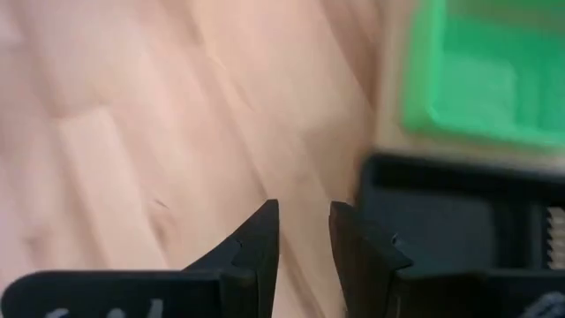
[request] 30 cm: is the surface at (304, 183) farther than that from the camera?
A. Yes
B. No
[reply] B
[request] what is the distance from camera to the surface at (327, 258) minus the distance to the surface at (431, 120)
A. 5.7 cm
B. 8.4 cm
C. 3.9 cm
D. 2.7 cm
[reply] B
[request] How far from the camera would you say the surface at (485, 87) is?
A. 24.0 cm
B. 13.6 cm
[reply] A
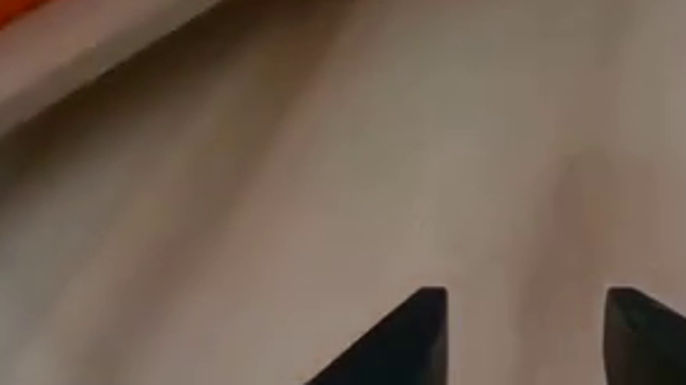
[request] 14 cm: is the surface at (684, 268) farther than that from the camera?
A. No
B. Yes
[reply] B
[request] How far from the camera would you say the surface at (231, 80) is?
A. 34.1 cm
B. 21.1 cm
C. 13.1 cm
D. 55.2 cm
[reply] A
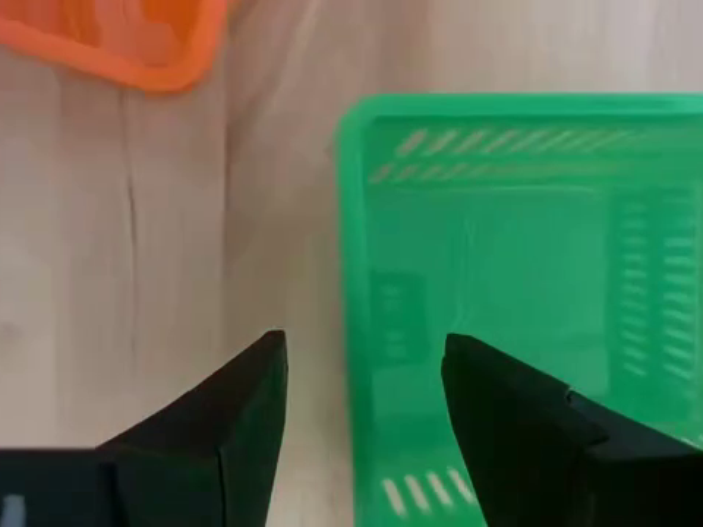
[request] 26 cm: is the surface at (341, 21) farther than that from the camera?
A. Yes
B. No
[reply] B
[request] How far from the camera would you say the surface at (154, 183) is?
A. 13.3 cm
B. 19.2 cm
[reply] A
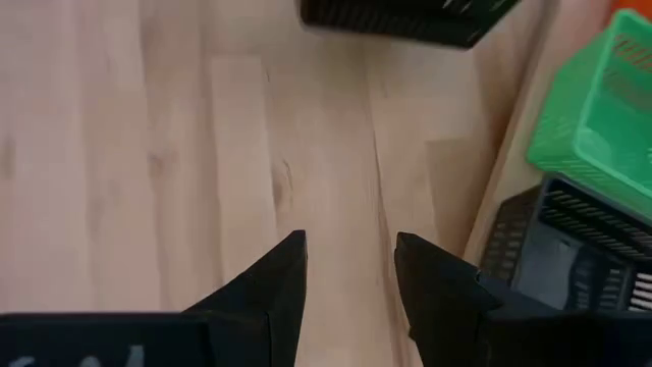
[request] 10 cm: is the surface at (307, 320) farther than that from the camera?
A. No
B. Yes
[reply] B
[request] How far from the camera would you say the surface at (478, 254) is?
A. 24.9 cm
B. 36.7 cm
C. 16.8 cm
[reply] A
